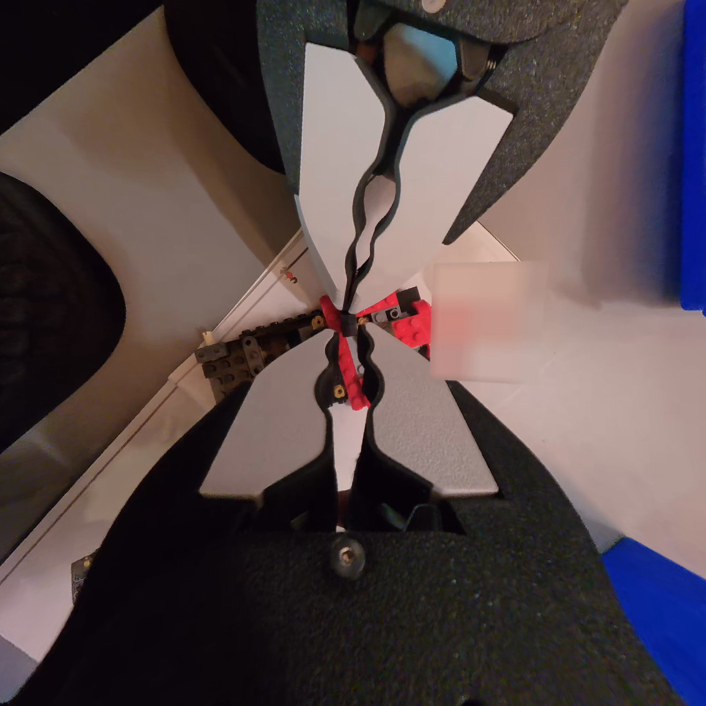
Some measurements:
The spot at [144, 431] — depth, in millimetres? Answer in a sentence. From where the picture was taken, the spot at [144, 431] is about 175mm away.
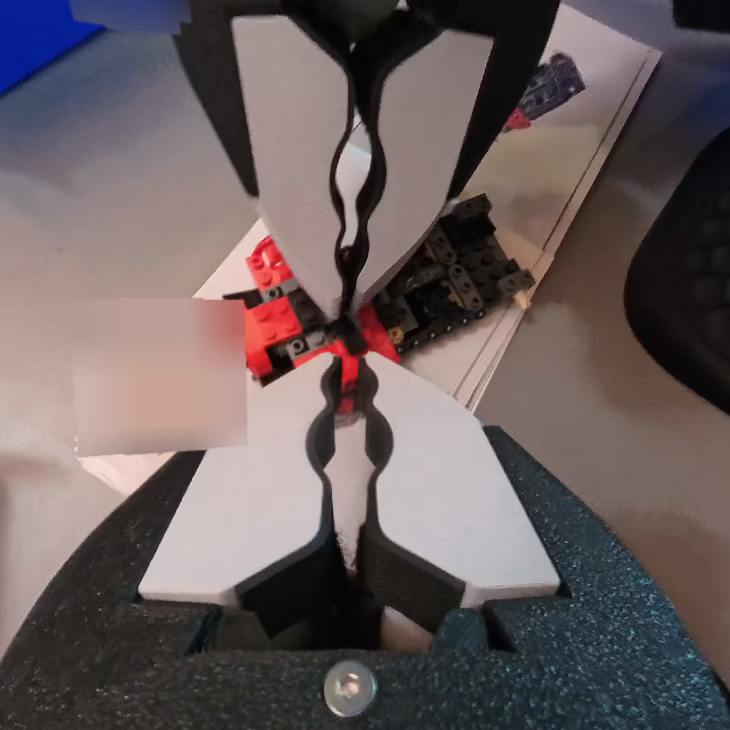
The spot at [499, 706] — depth, in millimetres? Answer in a sentence. From where the picture was taken, the spot at [499, 706] is about 46mm away.
